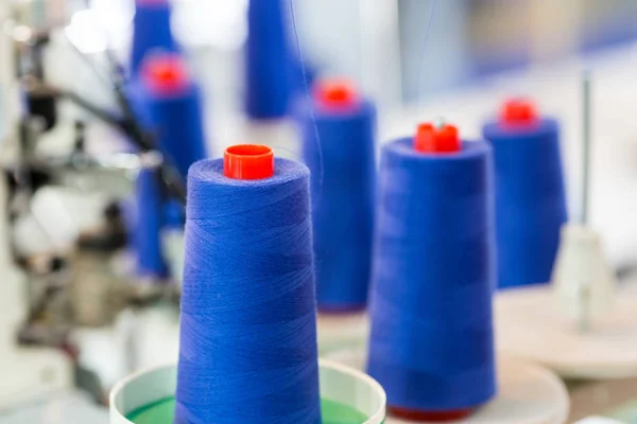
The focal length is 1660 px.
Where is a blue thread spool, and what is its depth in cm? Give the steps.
Location: (433, 277)
Opposite edges: (431, 419), (435, 128)
Apparent span = sqrt((435 - 431)^2 + (419 - 128)^2) = 291 px
True span: about 16.3 cm
Distance = focal length * true span / apparent span = 1660 * 16.3 / 291 = 93.0 cm
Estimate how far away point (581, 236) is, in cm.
103.8
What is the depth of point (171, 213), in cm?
113.5
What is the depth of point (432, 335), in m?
0.928
